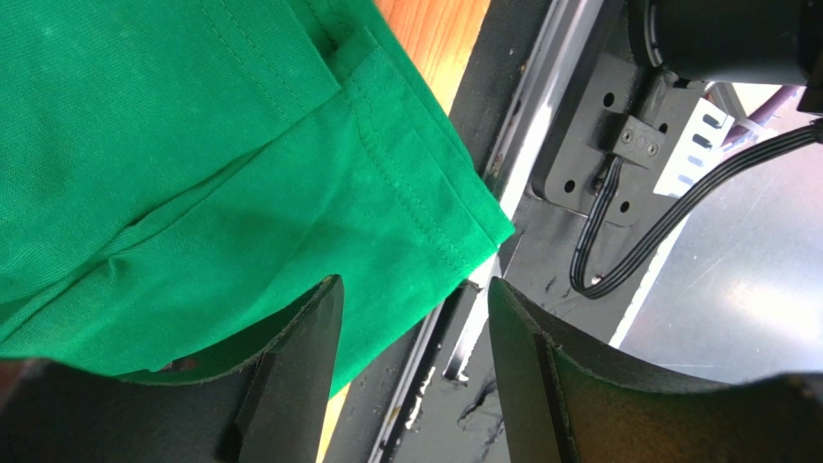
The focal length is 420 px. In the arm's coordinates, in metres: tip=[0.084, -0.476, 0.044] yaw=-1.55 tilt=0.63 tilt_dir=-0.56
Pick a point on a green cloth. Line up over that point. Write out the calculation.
Green cloth: at (235, 163)
Where the gripper would land: (392, 260)
Error right in the image ≈ -0.054 m
Error up in the image ≈ 0.045 m
Image right, in the arm's axes = (cos(yaw), sin(yaw)) = (cos(-1.55), sin(-1.55)) = (0.021, -1.000)
Image up, in the arm's axes = (-sin(yaw), cos(yaw)) = (1.000, 0.021)
Move = error right × image right + error up × image up = -0.054 × (0.021, -1.000) + 0.045 × (1.000, 0.021) = (0.044, 0.055) m
Target = tip + move = (0.084, -0.476) + (0.044, 0.055) = (0.128, -0.421) m
Length of the move = √(0.044² + 0.055²) = 0.070 m
Already lined up (within 0.02 m)? 0.070 ≥ 0.02, so no
